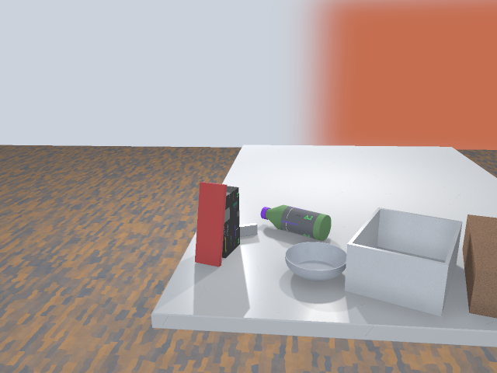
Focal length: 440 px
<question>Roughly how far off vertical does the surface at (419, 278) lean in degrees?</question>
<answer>0</answer>
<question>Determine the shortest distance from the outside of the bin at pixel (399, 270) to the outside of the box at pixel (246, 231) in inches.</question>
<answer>10.2</answer>
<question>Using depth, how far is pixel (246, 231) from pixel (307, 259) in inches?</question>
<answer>7.3</answer>
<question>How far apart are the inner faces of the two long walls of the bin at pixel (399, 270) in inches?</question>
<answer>6.0</answer>
